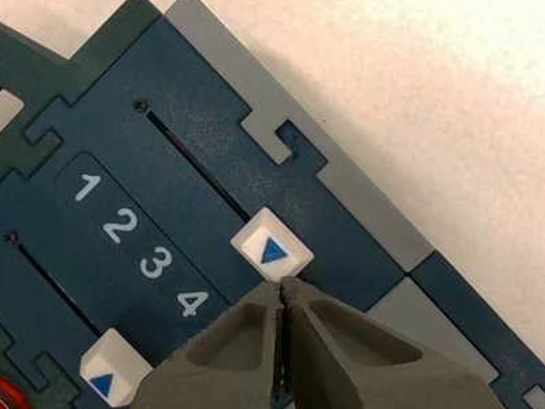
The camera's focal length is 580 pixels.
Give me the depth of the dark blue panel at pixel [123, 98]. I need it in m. Approximately 0.161 m.
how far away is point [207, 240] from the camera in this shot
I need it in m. Approximately 0.162 m.
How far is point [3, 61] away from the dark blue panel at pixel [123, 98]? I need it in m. Approximately 0.038 m.
